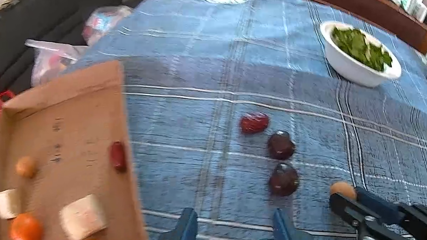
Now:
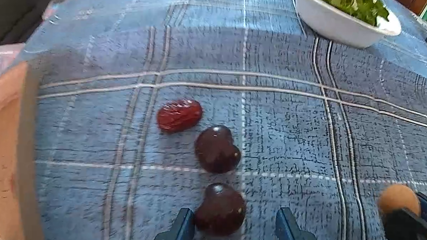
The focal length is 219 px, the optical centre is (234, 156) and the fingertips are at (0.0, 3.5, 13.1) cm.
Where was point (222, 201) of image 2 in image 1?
[286, 176]
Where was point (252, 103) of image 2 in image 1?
[298, 121]
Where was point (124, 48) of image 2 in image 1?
[204, 70]
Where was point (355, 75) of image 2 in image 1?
[365, 107]
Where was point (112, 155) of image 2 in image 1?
[205, 143]
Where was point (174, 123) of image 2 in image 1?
[255, 127]
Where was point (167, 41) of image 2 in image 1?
[238, 71]
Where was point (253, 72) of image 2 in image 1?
[298, 101]
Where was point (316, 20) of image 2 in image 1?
[339, 65]
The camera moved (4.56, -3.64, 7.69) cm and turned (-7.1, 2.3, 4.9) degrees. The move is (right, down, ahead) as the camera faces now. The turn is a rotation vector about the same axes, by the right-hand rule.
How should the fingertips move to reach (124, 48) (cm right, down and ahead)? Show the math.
Same point in image 1: (204, 70)
Lens distortion: too large to triangulate
Depth by eye: about 17.2 cm
Right of the camera: about -10.5 cm
Down from the camera: about -10.4 cm
Offset = (right, down, depth) - fingertips = (-10.5, -10.4, 17.2) - (0.0, 3.5, 13.1) = (-10.5, -13.9, 4.1) cm
Between the fingers? no
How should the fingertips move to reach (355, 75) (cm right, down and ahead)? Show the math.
Same point in image 1: (365, 107)
Lens distortion: too large to triangulate
Depth by eye: about 18.9 cm
Right of the camera: about 12.5 cm
Down from the camera: about -8.4 cm
Offset = (right, down, depth) - fingertips = (12.5, -8.4, 18.9) - (0.0, 3.5, 13.1) = (12.5, -11.9, 5.8) cm
Between the fingers? no
